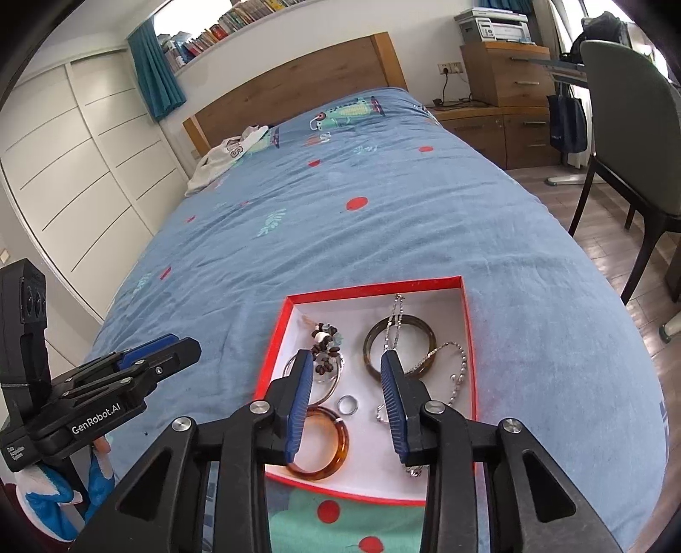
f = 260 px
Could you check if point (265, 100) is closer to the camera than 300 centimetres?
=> yep
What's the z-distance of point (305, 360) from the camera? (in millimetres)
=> Estimated at 110 millimetres.
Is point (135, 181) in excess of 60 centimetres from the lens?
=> yep
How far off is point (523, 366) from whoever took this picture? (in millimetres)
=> 189 millimetres.
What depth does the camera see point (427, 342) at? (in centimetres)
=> The camera is 24.5 centimetres from point (427, 342).
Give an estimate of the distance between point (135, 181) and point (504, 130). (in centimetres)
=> Just about 235.7 centimetres.
